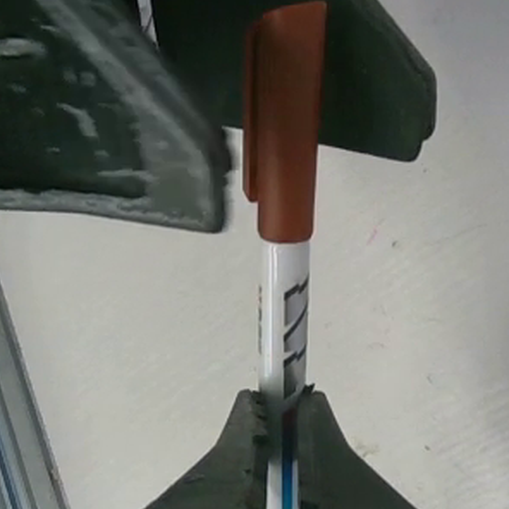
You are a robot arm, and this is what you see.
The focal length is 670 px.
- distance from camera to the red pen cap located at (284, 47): 11.3 centimeters
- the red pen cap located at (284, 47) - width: 1.3 centimeters
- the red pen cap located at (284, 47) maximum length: 4.0 centimeters
